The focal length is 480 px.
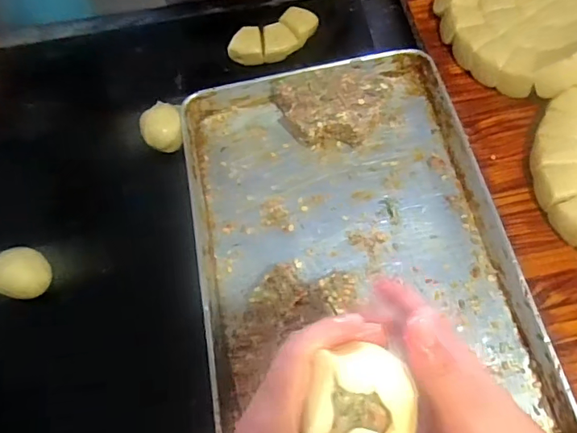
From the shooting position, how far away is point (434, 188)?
0.704 meters

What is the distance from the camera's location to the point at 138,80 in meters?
0.886

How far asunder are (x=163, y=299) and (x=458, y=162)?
550 millimetres

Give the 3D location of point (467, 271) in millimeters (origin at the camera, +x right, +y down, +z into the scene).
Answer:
(246, 75, 651)

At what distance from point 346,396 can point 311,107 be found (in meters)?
0.531

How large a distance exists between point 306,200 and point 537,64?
38.6 centimetres

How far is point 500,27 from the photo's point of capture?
725 millimetres

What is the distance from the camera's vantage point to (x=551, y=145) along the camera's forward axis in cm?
63.3

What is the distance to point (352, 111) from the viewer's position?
0.714 meters

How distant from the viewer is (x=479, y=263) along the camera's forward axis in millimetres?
652

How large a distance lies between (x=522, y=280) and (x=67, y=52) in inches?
31.63

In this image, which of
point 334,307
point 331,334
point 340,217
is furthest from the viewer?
point 340,217

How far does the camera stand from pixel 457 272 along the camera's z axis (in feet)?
2.142

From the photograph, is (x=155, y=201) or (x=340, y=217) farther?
(x=155, y=201)

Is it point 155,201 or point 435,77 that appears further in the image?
point 155,201

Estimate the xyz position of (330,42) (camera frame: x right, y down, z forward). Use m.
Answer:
(0.079, -0.329, 0.896)

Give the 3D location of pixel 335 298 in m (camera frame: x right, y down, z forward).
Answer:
(0.060, 0.102, 0.606)

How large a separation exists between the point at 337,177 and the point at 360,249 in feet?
0.395

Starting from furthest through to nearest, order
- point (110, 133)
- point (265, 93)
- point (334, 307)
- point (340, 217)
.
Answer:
1. point (110, 133)
2. point (265, 93)
3. point (340, 217)
4. point (334, 307)

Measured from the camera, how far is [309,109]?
719 mm

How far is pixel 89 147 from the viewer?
86.4 cm

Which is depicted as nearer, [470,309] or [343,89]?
[470,309]

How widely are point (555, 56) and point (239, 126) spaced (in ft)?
1.573
